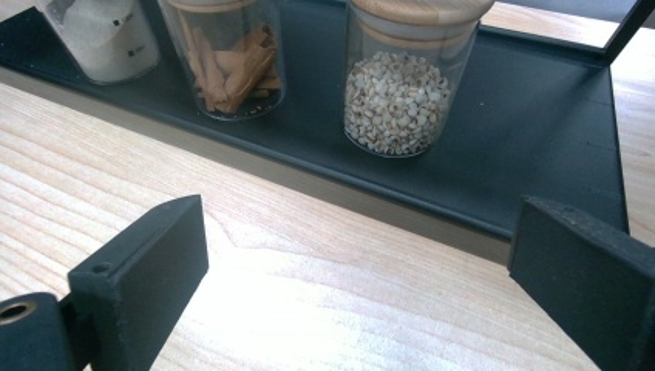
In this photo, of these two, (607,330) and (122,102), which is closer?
(607,330)

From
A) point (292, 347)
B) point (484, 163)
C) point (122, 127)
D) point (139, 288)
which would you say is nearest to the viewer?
point (139, 288)

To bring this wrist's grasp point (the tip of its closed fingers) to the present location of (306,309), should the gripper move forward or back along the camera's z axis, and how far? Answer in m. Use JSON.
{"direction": "forward", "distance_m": 0.039}

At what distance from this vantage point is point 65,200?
7.42 inches

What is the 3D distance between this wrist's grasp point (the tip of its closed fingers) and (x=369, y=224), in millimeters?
67

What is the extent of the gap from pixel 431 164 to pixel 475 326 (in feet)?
0.29

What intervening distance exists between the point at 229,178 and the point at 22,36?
0.24 metres

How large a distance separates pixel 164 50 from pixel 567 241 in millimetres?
284

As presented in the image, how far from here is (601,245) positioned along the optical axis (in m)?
0.07

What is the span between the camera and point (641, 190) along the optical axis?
18.7 centimetres

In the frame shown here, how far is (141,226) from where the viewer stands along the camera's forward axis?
74 millimetres

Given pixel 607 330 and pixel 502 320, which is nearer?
pixel 607 330

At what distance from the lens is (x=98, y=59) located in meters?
0.23

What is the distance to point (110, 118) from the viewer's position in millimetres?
229

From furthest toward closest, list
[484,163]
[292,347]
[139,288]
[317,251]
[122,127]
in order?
[122,127] → [484,163] → [317,251] → [292,347] → [139,288]

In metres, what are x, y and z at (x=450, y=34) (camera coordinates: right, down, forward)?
(0.051, -0.063, 0.139)

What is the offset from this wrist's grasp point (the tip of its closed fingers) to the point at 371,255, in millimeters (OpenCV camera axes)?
(13, 28, 54)

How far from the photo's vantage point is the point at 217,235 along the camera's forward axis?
0.571 ft

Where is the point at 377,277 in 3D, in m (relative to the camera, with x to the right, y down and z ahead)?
(0.024, 0.044, 0.160)

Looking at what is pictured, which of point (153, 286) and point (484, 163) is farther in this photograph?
point (484, 163)

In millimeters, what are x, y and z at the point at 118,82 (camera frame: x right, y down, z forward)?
(-148, -73, 237)

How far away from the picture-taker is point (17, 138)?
218 millimetres

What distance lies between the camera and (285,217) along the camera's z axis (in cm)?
18.0

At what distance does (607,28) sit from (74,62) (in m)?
0.45

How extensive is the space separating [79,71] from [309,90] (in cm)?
17.1

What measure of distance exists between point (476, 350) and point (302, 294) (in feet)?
0.26

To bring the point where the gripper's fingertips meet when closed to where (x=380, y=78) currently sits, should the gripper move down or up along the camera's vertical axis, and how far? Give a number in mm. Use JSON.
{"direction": "up", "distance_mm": 58}
